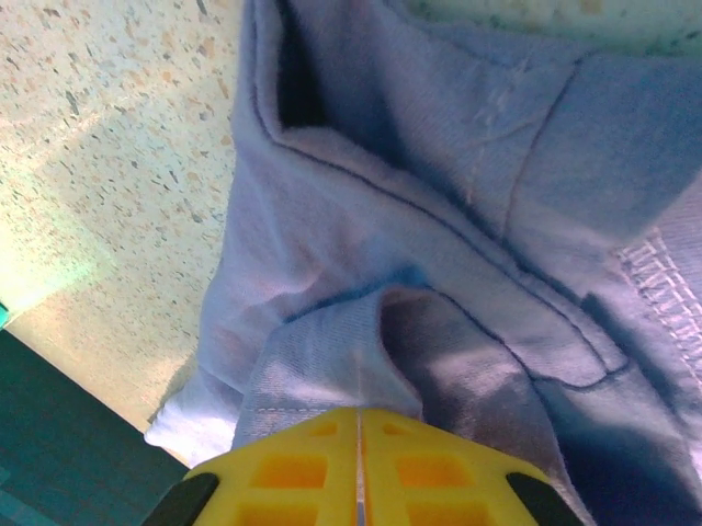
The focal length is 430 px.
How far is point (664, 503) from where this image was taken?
9.1cm

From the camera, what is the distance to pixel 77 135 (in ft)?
0.414

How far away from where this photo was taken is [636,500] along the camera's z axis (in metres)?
0.096

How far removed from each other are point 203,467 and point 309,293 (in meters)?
0.051

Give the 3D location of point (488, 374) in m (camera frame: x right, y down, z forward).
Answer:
(0.029, 0.023, 0.091)

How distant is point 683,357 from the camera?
2.88 inches

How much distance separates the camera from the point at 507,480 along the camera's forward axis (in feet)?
0.198

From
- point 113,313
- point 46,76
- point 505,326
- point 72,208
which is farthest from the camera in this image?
point 113,313

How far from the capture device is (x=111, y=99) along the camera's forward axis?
0.346 feet

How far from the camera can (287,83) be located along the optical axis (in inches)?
2.29

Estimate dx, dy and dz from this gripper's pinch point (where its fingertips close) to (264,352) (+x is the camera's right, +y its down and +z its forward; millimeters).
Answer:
(-25, -11, 24)

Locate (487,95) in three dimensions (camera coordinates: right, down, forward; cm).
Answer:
(1.7, -2.1, 5.3)

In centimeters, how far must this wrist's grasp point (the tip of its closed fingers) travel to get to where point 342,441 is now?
2.1

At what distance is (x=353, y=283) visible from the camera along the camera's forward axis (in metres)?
0.100

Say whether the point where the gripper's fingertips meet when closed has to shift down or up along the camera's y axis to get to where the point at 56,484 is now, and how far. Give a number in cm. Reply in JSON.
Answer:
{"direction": "down", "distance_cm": 32.2}

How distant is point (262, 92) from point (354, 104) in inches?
0.70

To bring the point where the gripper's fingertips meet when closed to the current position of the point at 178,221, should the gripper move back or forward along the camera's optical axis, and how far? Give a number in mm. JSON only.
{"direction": "forward", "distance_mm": 40}

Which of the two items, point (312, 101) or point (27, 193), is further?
point (27, 193)

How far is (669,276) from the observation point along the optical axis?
0.065 metres

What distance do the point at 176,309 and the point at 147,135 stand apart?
0.102m

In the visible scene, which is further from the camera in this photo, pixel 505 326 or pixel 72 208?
pixel 72 208

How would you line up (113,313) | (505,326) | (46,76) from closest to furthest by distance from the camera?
(505,326), (46,76), (113,313)

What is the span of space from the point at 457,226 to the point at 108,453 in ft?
2.885

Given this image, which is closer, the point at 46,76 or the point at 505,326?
the point at 505,326

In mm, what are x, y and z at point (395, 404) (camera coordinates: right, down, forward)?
(9, 30, 93)

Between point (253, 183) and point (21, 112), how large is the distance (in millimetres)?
102
